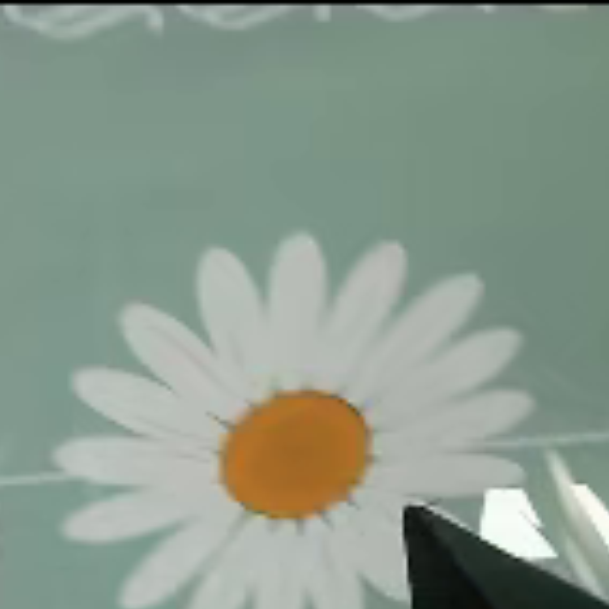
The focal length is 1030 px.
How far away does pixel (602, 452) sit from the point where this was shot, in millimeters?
277 millimeters

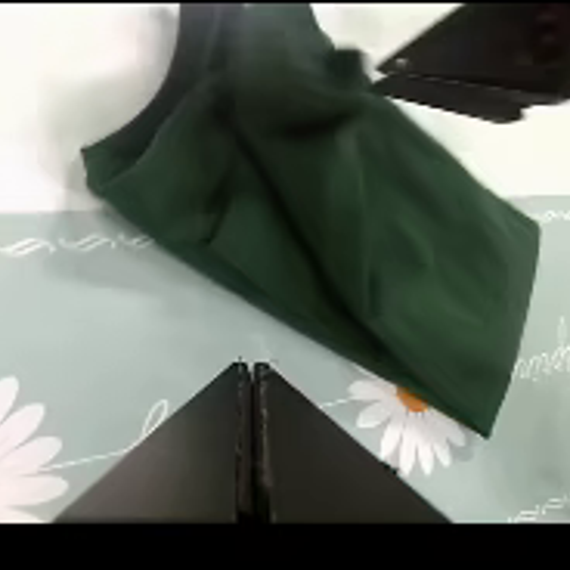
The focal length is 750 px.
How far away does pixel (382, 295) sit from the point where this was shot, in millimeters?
501 millimeters

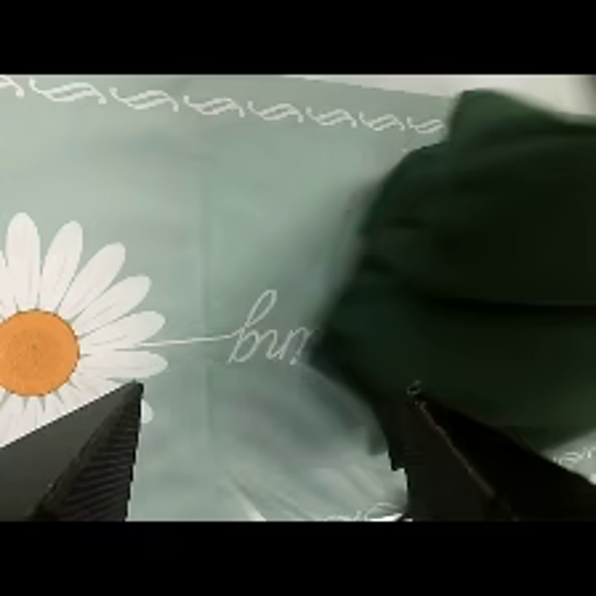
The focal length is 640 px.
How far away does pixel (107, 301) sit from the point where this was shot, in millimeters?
292 millimeters

